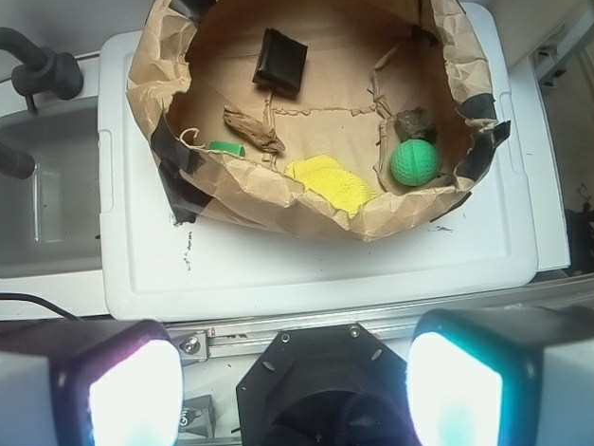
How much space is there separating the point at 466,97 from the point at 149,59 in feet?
0.695

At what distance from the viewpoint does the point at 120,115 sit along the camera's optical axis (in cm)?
30.2

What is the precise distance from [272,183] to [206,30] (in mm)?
194

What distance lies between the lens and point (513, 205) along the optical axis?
305 millimetres

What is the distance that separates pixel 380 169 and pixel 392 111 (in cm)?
5.7

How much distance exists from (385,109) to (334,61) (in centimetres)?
6.9

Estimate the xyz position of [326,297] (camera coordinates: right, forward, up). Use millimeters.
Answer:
(28, 293, -70)

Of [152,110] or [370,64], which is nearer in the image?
[152,110]

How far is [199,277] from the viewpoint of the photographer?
11.46 inches

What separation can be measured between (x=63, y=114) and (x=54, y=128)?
0.018 metres

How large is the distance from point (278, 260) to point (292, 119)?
5.29 inches

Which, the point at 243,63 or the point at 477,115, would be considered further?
the point at 243,63

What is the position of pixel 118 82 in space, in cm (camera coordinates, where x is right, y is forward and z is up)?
(-18.2, 30.5, 14.5)

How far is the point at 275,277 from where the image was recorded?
293 mm

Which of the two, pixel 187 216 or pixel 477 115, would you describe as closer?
pixel 477 115

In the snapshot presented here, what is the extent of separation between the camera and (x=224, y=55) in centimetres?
29.6

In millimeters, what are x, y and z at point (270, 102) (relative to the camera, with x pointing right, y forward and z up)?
(-25, 297, 114)

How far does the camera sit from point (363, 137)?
11.71 inches

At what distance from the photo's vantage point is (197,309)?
11.35 inches

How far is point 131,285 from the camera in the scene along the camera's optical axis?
0.289 meters

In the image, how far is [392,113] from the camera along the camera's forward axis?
0.297 meters
